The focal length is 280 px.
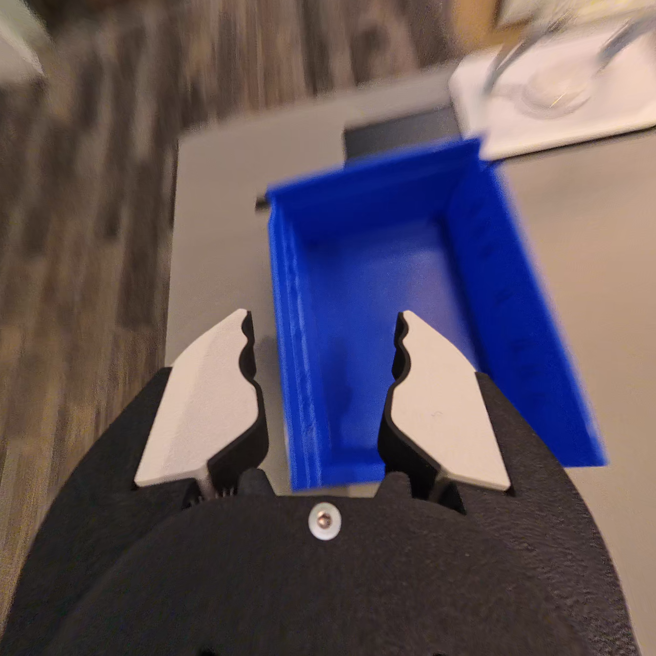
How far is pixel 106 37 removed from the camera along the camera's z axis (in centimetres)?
190.4

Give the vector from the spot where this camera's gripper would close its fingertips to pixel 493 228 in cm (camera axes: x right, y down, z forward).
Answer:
(15.2, -8.4, 10.8)

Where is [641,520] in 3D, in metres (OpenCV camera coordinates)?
(0.279, 0.172, 0.245)

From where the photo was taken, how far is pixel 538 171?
336 millimetres

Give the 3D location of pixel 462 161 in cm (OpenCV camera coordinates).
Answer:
(13.3, -16.4, 27.2)

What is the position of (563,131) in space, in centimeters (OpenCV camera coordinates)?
(28.9, -24.1, 33.7)

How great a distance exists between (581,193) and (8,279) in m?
2.357

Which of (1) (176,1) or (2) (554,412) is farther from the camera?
(1) (176,1)

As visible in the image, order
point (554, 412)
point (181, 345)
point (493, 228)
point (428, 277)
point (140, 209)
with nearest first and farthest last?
point (554, 412) < point (493, 228) < point (428, 277) < point (181, 345) < point (140, 209)

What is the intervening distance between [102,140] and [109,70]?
599 millimetres

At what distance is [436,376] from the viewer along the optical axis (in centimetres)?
8.8

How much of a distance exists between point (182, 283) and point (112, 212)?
1.538 m

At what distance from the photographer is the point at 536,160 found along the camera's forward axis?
13.41 inches

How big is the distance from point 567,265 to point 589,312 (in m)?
0.055

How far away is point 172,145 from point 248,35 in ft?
2.682

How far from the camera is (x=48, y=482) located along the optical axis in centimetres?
116.4

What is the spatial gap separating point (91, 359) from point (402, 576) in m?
1.656

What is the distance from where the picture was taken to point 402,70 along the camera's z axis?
132.9cm

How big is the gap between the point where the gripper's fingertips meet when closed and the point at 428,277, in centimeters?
22.8

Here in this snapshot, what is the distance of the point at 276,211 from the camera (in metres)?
0.291

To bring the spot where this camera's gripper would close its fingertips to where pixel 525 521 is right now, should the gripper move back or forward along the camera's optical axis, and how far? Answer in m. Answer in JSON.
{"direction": "back", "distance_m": 0.091}

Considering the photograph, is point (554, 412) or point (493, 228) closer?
point (554, 412)

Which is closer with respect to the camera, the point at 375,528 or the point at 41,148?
the point at 375,528

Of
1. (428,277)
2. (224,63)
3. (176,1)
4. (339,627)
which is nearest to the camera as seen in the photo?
(339,627)

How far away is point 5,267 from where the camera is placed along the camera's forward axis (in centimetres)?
152.6

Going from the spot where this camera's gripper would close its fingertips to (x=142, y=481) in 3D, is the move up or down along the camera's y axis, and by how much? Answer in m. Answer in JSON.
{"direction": "down", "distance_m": 0.040}

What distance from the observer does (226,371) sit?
0.088m
